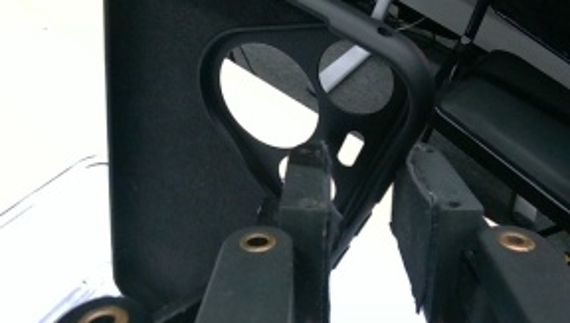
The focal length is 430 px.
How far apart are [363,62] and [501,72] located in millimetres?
699

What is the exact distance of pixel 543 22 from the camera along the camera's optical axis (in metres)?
0.632

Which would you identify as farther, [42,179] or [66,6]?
[66,6]

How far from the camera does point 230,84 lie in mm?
354

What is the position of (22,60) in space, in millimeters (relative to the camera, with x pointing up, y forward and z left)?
(65, 288, 167)

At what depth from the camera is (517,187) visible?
76.6 cm

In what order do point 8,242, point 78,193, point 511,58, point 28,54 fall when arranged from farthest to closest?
1. point 511,58
2. point 28,54
3. point 78,193
4. point 8,242

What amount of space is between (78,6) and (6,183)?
20.1 cm

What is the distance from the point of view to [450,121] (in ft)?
2.621

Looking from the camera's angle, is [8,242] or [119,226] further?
[8,242]

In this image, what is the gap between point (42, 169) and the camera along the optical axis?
239 mm

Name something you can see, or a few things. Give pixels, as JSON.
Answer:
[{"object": "case", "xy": [173, 159]}]

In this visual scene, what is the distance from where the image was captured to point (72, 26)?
351 millimetres

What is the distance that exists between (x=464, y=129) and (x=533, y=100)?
0.226 metres

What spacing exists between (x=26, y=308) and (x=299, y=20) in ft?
0.578

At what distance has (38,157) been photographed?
0.799ft

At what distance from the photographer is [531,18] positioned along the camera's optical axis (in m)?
0.643

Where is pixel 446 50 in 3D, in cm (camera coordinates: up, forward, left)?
(45.6, 170.0, -66.3)
